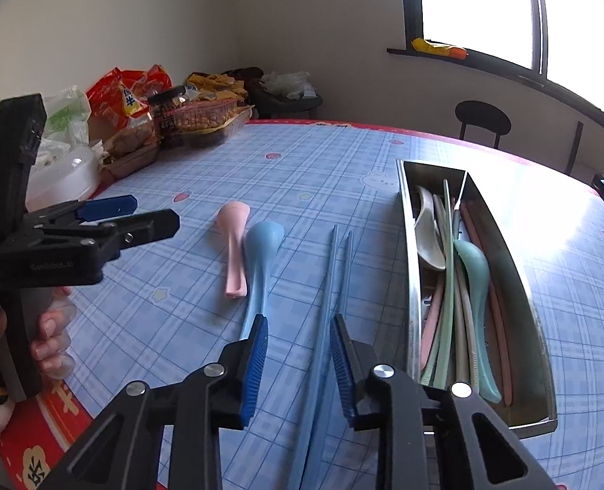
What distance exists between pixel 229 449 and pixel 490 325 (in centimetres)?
19.9

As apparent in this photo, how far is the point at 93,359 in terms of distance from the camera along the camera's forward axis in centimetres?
15.4

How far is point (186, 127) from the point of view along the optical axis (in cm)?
45.0

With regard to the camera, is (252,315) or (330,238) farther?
(330,238)

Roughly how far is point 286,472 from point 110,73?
998 mm

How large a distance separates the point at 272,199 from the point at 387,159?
0.196 m

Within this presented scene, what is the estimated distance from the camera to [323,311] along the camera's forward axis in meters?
0.181

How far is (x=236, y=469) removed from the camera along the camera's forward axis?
0.340 ft

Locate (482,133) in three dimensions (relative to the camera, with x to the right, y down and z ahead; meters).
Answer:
(0.814, -0.509, 0.911)

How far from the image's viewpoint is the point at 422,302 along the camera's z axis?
0.595 ft

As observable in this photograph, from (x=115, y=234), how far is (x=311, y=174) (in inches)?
10.90

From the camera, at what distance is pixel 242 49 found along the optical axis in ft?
3.580

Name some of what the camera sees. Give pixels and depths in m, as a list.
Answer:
- red snack bags (127, 93): 0.533 m

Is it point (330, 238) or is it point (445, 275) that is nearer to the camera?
point (445, 275)

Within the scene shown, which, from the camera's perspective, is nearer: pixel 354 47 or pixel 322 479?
pixel 322 479

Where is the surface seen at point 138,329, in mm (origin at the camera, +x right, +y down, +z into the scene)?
(-135, 69, 179)

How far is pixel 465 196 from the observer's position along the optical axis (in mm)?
265

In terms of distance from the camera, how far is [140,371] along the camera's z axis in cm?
15.0
